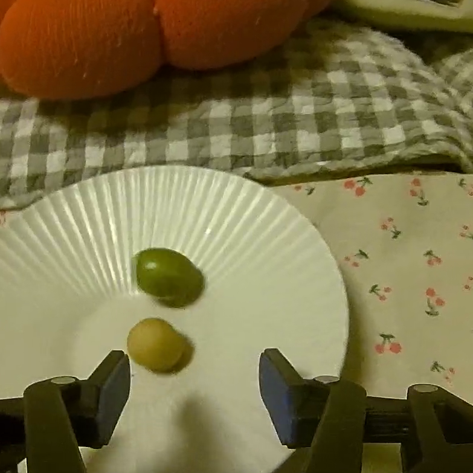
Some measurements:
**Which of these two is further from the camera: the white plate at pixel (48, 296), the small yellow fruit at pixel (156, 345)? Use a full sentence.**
Checking the white plate at pixel (48, 296) against the small yellow fruit at pixel (156, 345), the farther from the camera turns out to be the white plate.

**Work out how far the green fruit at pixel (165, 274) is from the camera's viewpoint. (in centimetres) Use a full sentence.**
The green fruit at pixel (165, 274) appears at a camera distance of 23.5 centimetres.

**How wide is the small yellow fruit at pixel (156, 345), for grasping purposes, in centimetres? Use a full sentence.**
The width across the small yellow fruit at pixel (156, 345) works out to 2.8 centimetres.

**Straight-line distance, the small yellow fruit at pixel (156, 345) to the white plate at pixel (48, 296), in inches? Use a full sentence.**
Measured point to point, the small yellow fruit at pixel (156, 345) and the white plate at pixel (48, 296) are 3.2 inches apart.

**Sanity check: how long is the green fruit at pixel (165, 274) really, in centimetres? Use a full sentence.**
At its longest, the green fruit at pixel (165, 274) measures roughly 4.0 centimetres.

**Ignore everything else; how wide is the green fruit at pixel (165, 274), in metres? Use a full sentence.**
A gripper closing on the green fruit at pixel (165, 274) needs an opening of about 0.027 metres.

